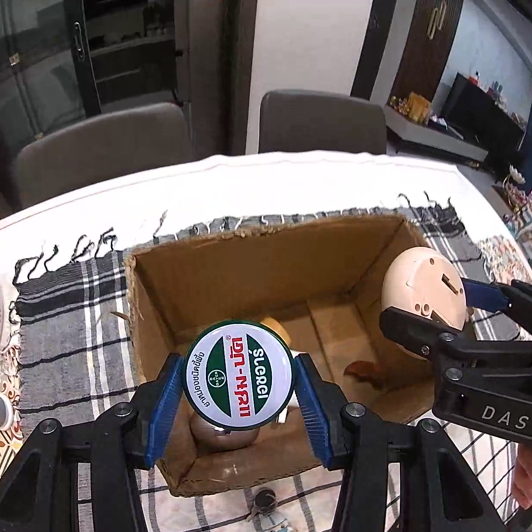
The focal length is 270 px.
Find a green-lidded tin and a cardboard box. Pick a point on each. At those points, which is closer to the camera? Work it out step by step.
Green-lidded tin: at (240, 368), depth ≈ 10.4 cm
Cardboard box: at (316, 275), depth ≈ 24.8 cm
Compare the depths: 10.4 < 24.8
Closer to the camera: green-lidded tin
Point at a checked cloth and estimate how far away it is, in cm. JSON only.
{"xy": [74, 360], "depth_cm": 26.4}
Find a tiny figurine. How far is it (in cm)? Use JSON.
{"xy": [268, 502], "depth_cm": 20.1}
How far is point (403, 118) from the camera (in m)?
1.660
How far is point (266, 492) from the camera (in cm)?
20.6
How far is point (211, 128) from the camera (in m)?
1.355
